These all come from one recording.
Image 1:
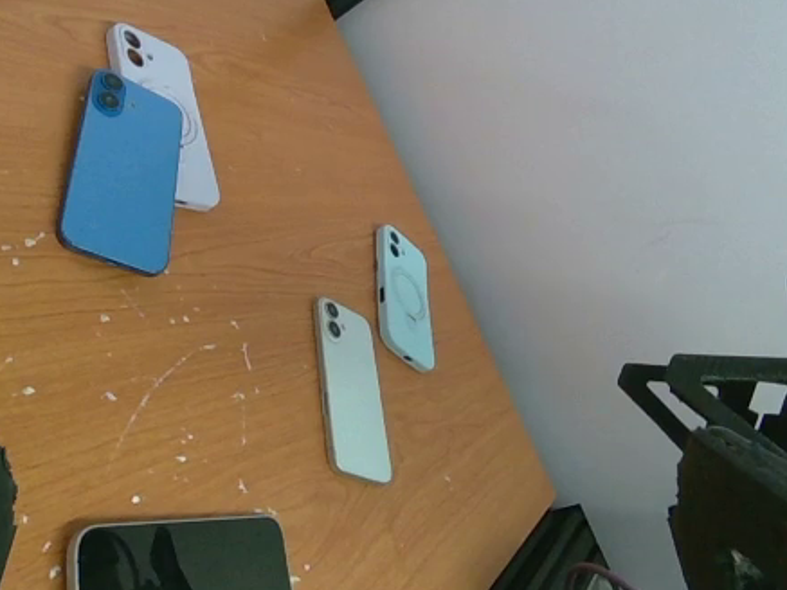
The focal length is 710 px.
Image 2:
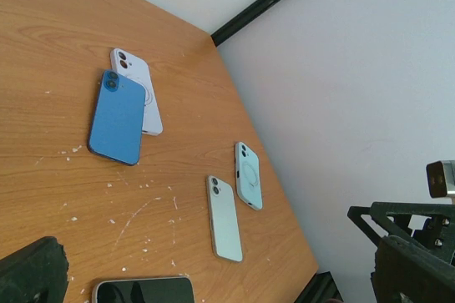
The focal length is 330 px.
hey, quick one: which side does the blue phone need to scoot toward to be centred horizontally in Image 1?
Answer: right
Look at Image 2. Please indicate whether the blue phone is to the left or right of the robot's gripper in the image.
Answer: left
